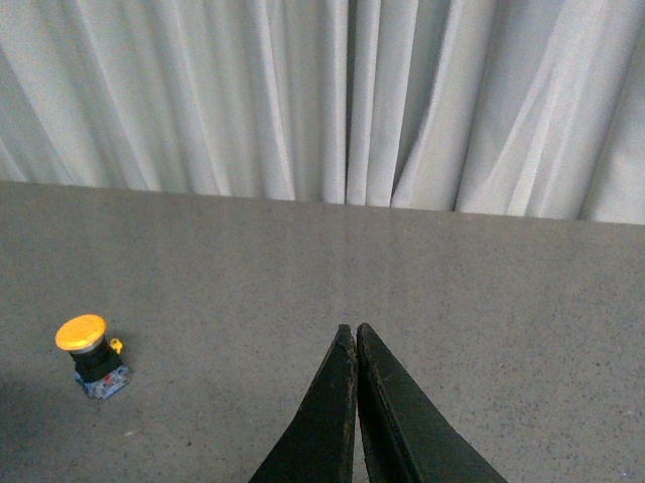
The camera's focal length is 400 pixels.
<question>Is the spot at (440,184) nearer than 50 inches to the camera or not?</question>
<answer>Yes</answer>
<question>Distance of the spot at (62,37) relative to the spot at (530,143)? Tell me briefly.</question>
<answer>Somewhere around 28.2 inches.</answer>
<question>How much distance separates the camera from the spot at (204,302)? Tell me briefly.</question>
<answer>18.2 inches.</answer>
